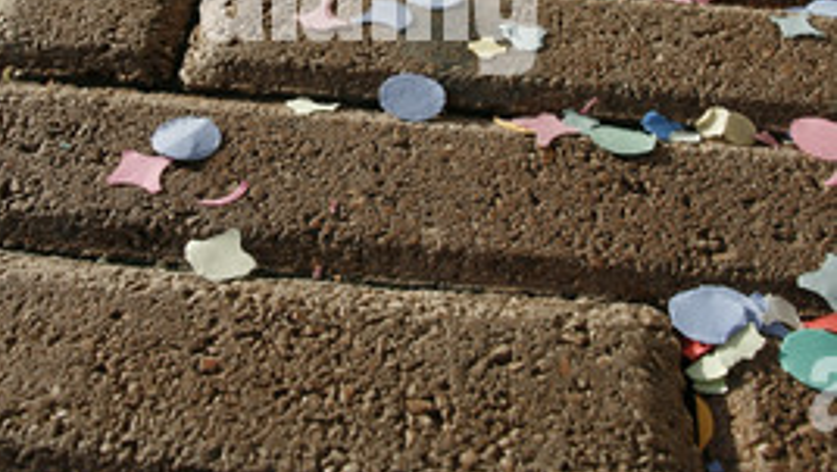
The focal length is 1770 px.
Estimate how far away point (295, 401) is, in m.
0.392
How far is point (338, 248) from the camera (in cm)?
43.3
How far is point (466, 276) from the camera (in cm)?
42.8
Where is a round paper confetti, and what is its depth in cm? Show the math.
Pixel: (710, 314)
Edges: (669, 314), (754, 311)
Size in the image = √((754 - 669)² + (314 - 311)²) = 85 px
Actual size ≈ 2.0 cm
Distance from the camera = focal length · actual size / size in the image = 1770 · 2.0 / 85 = 41.6 cm
